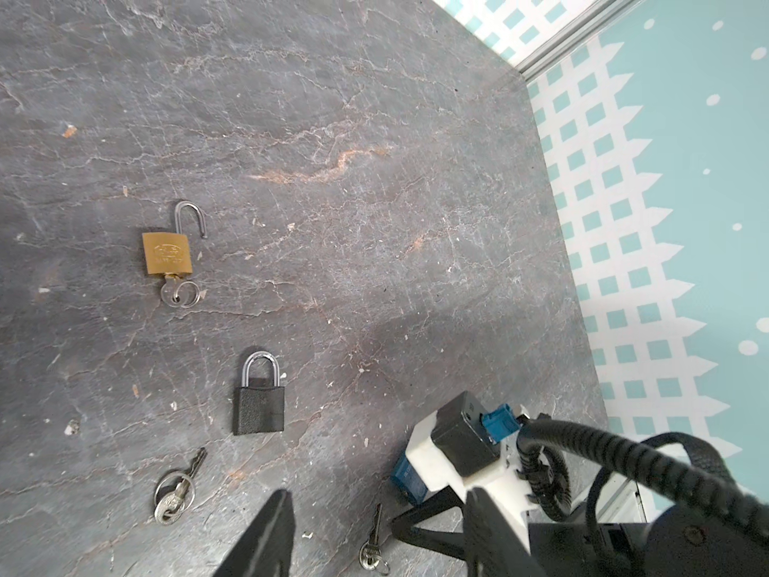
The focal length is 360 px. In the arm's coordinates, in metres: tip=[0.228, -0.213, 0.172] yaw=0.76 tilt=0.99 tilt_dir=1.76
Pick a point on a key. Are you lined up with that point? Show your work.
Key: pixel (170, 507)
Spot straight below the gripper: (199, 469)
Error right in the image ≈ -0.013 m
Error up in the image ≈ -0.017 m
Image right, in the arm's axes = (cos(yaw), sin(yaw)) = (cos(0.76), sin(0.76)) = (0.725, 0.689)
Image up, in the arm's axes = (-sin(yaw), cos(yaw)) = (-0.689, 0.725)
Move = error right · image right + error up · image up = -0.013 · (0.725, 0.689) + (-0.017) · (-0.689, 0.725) = (0.002, -0.021) m
New position = tip + move = (0.228, -0.213) + (0.002, -0.021) = (0.230, -0.234) m
Distance to move = √(0.002² + (-0.021)²) = 0.021 m
Lined up (within 0.02 m)? 0.021 ≥ 0.02, so no
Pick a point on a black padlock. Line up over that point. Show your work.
Black padlock: pixel (258, 401)
Spot straight below the gripper: (199, 469)
Error right in the image ≈ 0.028 m
Error up in the image ≈ 0.038 m
Image right, in the arm's axes = (cos(yaw), sin(yaw)) = (cos(0.76), sin(0.76)) = (0.725, 0.689)
Image up, in the arm's axes = (-sin(yaw), cos(yaw)) = (-0.689, 0.725)
Move = error right · image right + error up · image up = 0.028 · (0.725, 0.689) + 0.038 · (-0.689, 0.725) = (-0.006, 0.047) m
New position = tip + move = (0.228, -0.213) + (-0.006, 0.047) = (0.222, -0.166) m
Distance to move = √((-0.006)² + 0.047²) = 0.047 m
Lined up to begin with (within 0.02 m)? 0.047 ≥ 0.02, so no
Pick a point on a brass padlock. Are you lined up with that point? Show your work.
Brass padlock: pixel (166, 246)
Spot straight below the gripper: (199, 469)
Error right in the image ≈ -0.039 m
Error up in the image ≈ 0.121 m
Image right, in the arm's axes = (cos(yaw), sin(yaw)) = (cos(0.76), sin(0.76)) = (0.725, 0.689)
Image up, in the arm's axes = (-sin(yaw), cos(yaw)) = (-0.689, 0.725)
Move = error right · image right + error up · image up = -0.039 · (0.725, 0.689) + 0.121 · (-0.689, 0.725) = (-0.112, 0.061) m
New position = tip + move = (0.228, -0.213) + (-0.112, 0.061) = (0.116, -0.152) m
Distance to move = √((-0.112)² + 0.061²) = 0.128 m
Lined up (within 0.02 m)? 0.128 ≥ 0.02, so no
